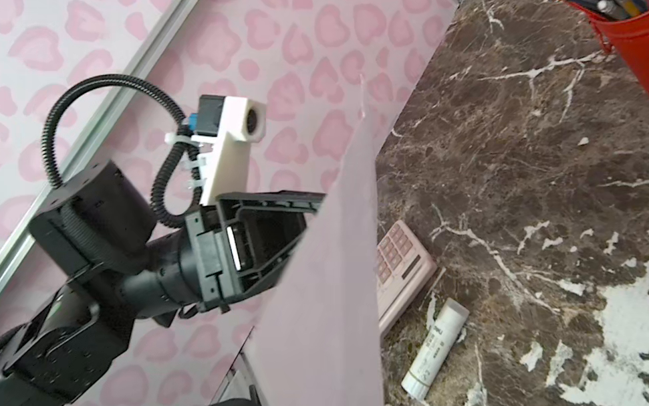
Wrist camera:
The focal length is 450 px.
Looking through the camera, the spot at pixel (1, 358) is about 0.381 m away.
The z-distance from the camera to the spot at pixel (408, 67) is 0.868 m.
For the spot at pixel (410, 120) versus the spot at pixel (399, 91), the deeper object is the spot at pixel (399, 91).
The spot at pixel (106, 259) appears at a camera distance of 0.339 m.
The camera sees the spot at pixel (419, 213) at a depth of 0.621 m.
